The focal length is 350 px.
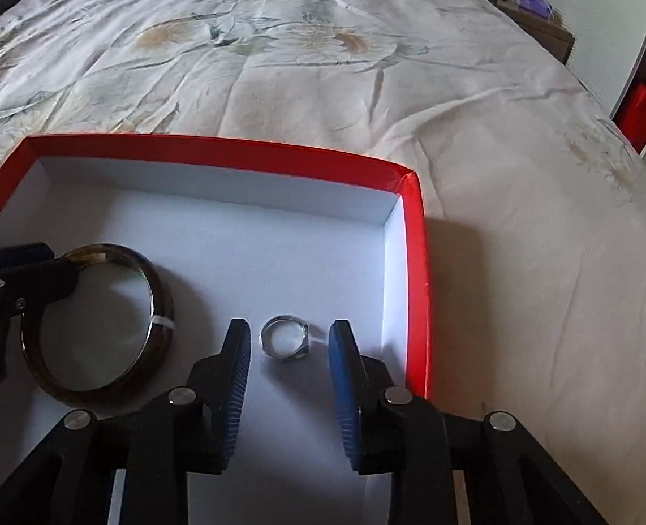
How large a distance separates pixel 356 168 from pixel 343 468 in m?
0.116

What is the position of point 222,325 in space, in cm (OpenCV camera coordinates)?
(-4.0, 2.5, 13.4)

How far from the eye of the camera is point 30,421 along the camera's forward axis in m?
0.097

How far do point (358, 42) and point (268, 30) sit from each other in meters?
0.091

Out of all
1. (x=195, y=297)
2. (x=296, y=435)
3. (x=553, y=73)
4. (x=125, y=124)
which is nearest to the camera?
(x=296, y=435)

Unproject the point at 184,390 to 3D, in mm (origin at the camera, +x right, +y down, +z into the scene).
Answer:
(-33, 32, 77)

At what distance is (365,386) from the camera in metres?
0.086

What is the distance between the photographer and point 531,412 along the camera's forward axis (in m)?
0.112

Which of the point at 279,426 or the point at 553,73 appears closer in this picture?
the point at 279,426

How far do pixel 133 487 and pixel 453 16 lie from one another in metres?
0.578

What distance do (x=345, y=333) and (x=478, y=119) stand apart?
0.601 ft

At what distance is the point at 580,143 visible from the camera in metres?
0.207

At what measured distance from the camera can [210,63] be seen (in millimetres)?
242

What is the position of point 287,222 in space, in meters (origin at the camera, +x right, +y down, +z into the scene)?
(-0.016, -0.018, 0.158)

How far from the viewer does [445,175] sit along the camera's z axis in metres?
0.172

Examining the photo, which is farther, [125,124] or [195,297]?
[125,124]

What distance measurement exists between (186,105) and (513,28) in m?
0.531

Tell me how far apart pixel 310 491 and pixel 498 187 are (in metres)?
0.169

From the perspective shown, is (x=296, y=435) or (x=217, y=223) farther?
(x=217, y=223)

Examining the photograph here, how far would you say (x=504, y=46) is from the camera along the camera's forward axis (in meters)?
0.331

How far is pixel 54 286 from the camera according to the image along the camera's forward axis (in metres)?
0.113

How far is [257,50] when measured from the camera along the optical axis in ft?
0.844

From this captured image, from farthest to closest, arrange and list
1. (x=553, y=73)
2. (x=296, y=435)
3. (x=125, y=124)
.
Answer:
1. (x=553, y=73)
2. (x=125, y=124)
3. (x=296, y=435)
